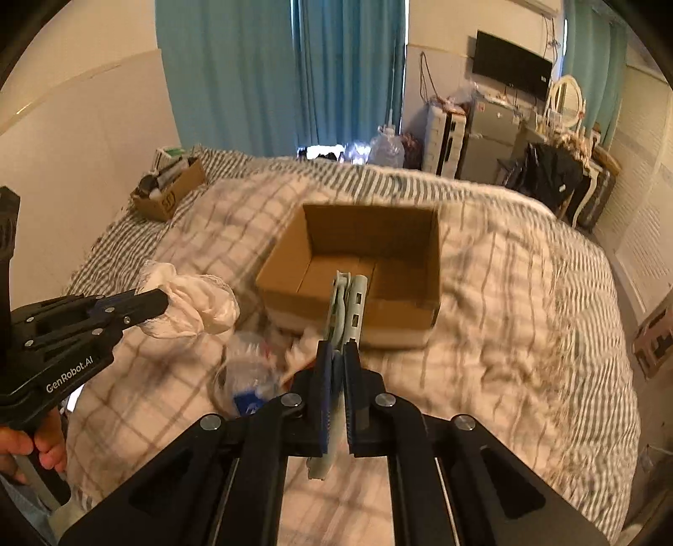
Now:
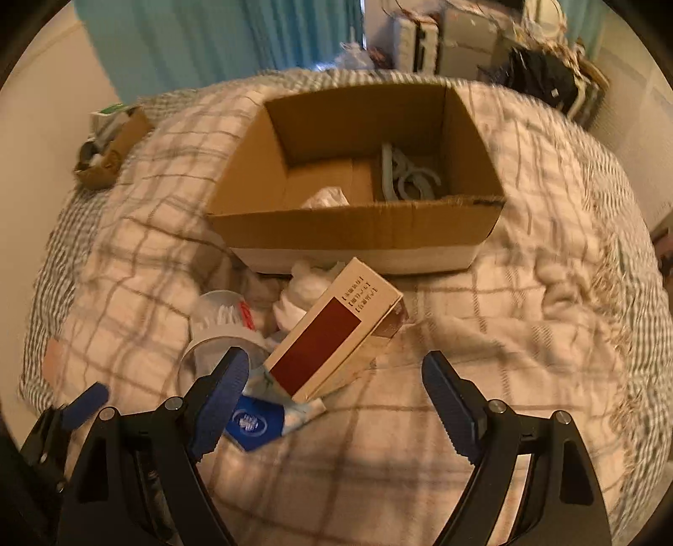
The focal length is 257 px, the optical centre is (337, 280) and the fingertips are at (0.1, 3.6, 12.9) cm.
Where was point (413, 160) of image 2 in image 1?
[403, 264]
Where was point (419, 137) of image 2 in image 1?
[410, 247]
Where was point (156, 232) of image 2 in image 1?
[210, 280]
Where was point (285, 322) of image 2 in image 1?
[292, 362]
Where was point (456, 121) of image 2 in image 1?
[434, 240]
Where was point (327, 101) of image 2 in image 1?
[348, 213]
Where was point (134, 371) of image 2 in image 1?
[177, 369]
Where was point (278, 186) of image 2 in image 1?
[303, 268]
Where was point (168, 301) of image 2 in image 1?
[211, 331]
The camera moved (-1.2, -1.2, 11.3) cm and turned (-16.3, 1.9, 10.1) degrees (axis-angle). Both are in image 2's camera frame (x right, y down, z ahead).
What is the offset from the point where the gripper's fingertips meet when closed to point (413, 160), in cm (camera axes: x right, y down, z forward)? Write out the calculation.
In image 1: (403, 264)
Lens distortion: too large to triangulate
Depth ≈ 28.5 cm
Right of the camera ≈ 9.5 cm
Down from the camera ≈ -14.9 cm
Offset = (right, down, depth) - fingertips = (9.5, -14.9, 28.5) - (0.1, 3.6, 12.9) = (9.4, -18.5, 15.6) cm
Between the fingers? no
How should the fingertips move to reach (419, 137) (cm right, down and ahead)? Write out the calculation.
In image 1: (410, 247)
Lens distortion: too large to triangulate
Depth ≈ 26.4 cm
Right of the camera ≈ 9.9 cm
Down from the camera ≈ -17.3 cm
Offset = (right, down, depth) - fingertips = (9.9, -17.3, 26.4) - (0.1, 3.6, 12.9) = (9.8, -20.9, 13.5) cm
Between the fingers? no
